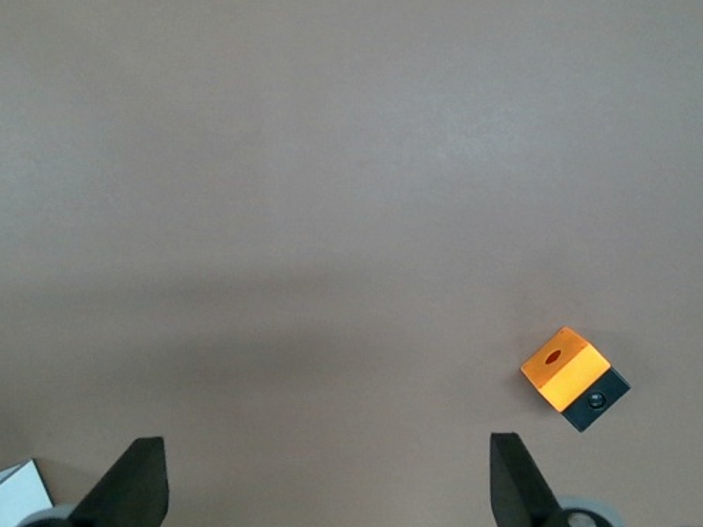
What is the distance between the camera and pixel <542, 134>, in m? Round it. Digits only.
0.59

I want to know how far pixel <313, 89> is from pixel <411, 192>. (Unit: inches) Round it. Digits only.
6

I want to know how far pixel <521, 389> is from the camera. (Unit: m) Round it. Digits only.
0.63

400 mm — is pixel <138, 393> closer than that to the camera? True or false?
False

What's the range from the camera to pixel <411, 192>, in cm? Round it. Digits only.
61

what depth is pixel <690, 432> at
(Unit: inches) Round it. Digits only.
25

